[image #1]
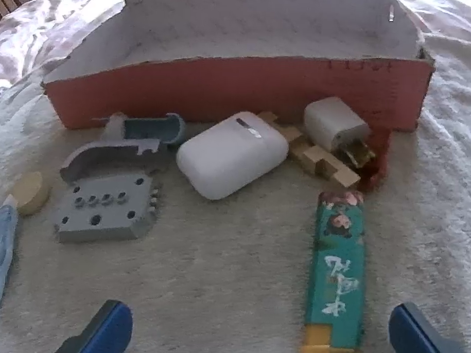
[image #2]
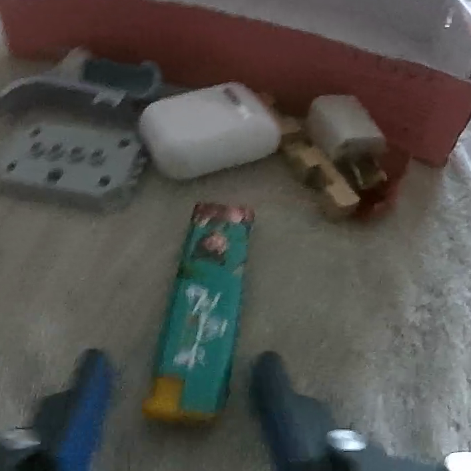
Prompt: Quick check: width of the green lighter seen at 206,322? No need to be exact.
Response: 23 mm.

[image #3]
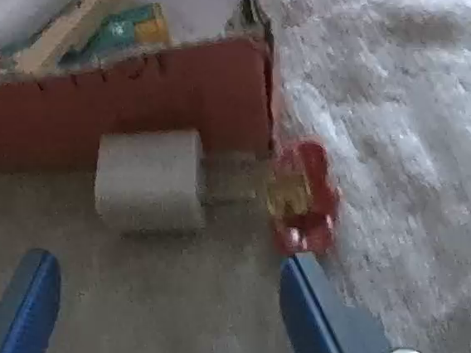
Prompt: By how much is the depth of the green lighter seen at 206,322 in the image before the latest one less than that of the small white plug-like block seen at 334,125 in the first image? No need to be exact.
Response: 34 mm.

